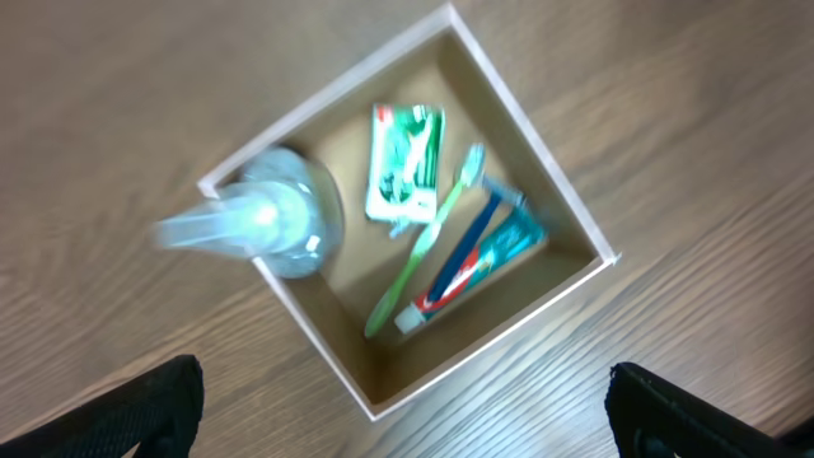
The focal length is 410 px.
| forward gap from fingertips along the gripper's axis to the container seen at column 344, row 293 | 23 cm. |
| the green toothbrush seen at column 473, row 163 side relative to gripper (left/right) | Right. |
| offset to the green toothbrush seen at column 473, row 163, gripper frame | Right 6 cm, down 3 cm, forward 27 cm. |
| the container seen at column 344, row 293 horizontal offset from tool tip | Left 6 cm. |
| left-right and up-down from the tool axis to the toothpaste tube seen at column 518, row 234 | Right 9 cm, down 9 cm. |
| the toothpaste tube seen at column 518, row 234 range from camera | 35 cm. |
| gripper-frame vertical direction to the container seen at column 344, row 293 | Down. |
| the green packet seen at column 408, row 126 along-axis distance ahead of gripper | 25 cm. |
